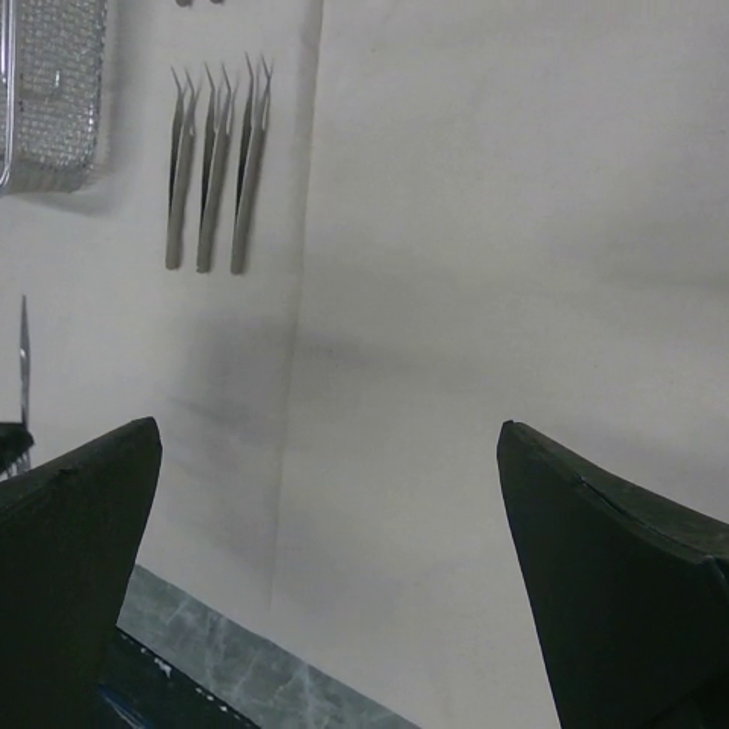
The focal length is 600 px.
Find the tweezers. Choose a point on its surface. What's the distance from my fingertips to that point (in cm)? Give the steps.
Where the fingertips would meet: at (326, 435), depth ≈ 14.9 cm
Tweezers: at (222, 97), depth ≈ 34.5 cm
Forward = object depth - fingertip depth = 34.5 - 14.9 = 19.6 cm
Right of the fingertips ≈ -6.8 cm
Down from the fingertips ≈ -17.2 cm
Total distance = √(forward² + right² + down²) = √(19.6² + (-6.8)² + (-17.2)²) = 26.9 cm
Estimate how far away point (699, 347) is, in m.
0.232
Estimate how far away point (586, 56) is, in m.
0.241
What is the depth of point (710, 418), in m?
0.233
